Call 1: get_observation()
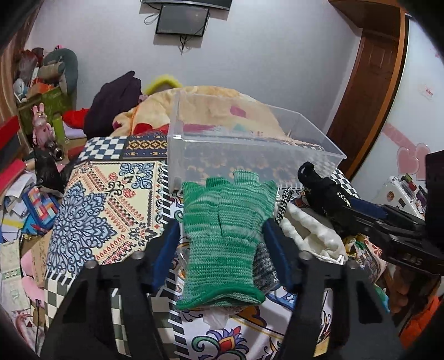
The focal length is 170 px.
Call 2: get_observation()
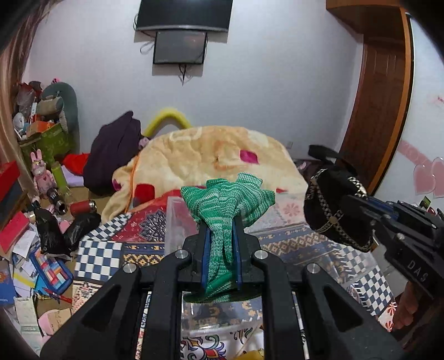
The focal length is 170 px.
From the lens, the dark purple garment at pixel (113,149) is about 617 millimeters away.
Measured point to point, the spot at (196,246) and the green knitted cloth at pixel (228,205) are 41 millimeters apart.
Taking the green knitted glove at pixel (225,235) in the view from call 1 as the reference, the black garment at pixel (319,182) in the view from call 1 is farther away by 48 millimeters.
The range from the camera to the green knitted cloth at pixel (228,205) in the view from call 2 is 118 millimeters.
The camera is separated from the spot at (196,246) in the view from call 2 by 86 millimeters.
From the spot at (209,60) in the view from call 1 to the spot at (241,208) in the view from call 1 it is 1568 millimeters.
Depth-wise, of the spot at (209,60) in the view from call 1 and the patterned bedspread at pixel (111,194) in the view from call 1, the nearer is the patterned bedspread at pixel (111,194) in the view from call 1.
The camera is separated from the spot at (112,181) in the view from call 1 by 190 millimeters.
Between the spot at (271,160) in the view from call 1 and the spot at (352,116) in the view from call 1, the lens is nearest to the spot at (271,160) in the view from call 1.
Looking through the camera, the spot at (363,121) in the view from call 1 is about 1439 millimeters away.
